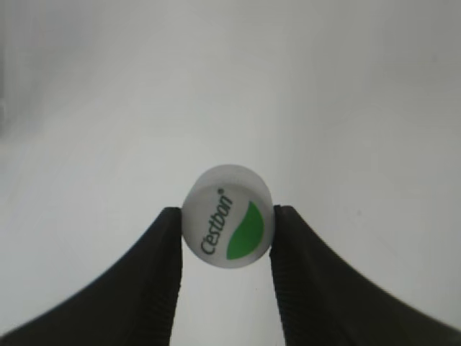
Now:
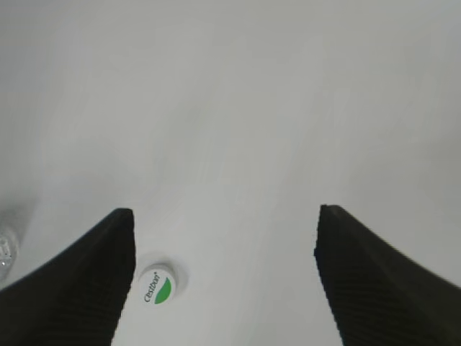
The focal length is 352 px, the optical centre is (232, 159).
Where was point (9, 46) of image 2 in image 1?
out of view
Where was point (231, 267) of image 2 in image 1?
[243, 45]
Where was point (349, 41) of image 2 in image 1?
out of view
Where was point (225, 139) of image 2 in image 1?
out of view
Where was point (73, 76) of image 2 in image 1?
out of view
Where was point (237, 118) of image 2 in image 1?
out of view
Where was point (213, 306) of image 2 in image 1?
[229, 95]
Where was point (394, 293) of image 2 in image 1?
on the gripper
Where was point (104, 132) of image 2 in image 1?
out of view
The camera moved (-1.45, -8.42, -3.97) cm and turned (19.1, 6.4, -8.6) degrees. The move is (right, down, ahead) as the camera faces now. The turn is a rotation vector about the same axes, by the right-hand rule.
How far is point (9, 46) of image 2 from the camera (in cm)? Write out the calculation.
Same point in image 1: out of view, so can't triangulate
Depth by eye ~ 27.8 cm
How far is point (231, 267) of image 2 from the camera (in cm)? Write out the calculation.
Same point in image 1: (243, 45)
Lens distortion: small
Corrected for the turn = (243, 45) rotated by (-19.1, -6.4, 8.6) degrees = (211, 166)
Disparity in y = 166 - 267 = -101 px
Pixels from centre = 166 - 159 = 7 px
Depth = (focal length * move down - pixels from centre * move ahead) / disparity = (352 * (-8.42) - 7 * (-3.97)) / (-101) = (-2963.84 - (-27.79)) / (-101) = -2936.05 / (-101) = 29.1 cm
